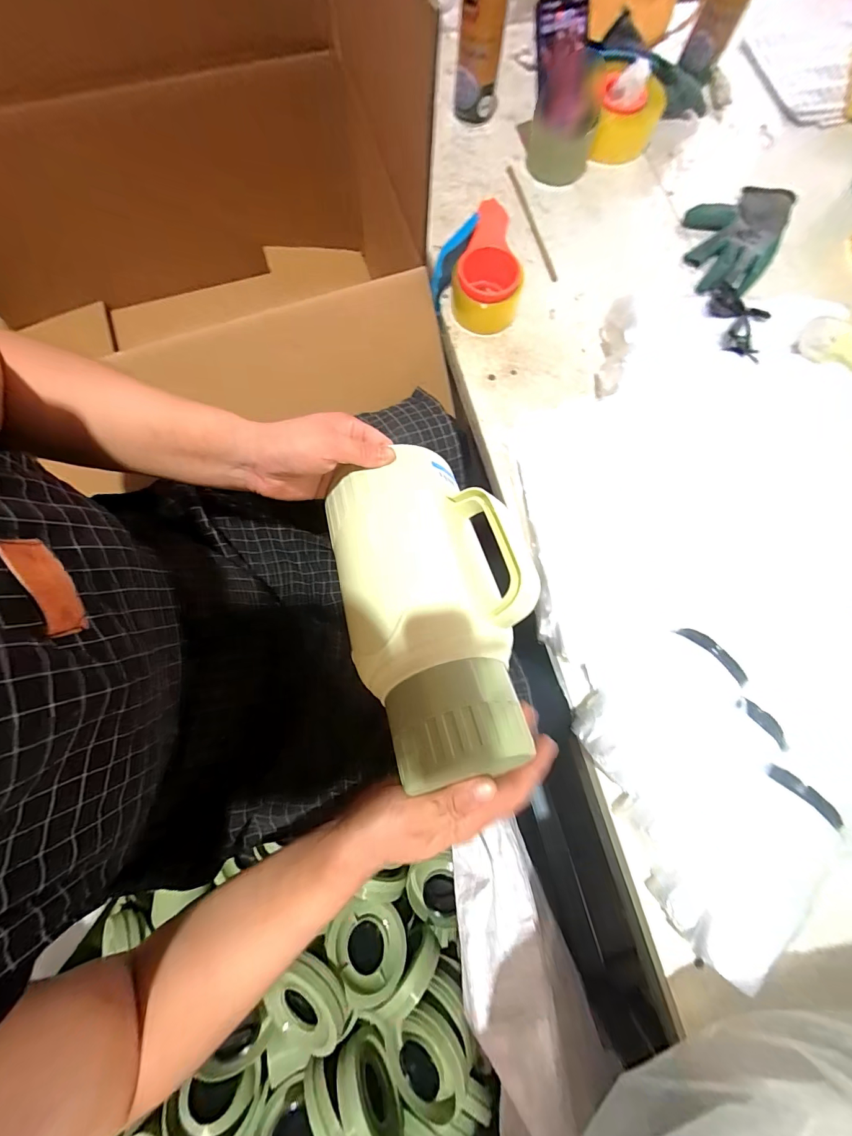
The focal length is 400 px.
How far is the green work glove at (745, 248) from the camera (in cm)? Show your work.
Endpoints: (681, 223), (788, 223)
Real size ≈ 15.7 cm
Size in pixels = 788 - 681 = 107 px
Depth = focal length · real size / size in pixels = 400 · 15.7 / 107 = 58.7 cm
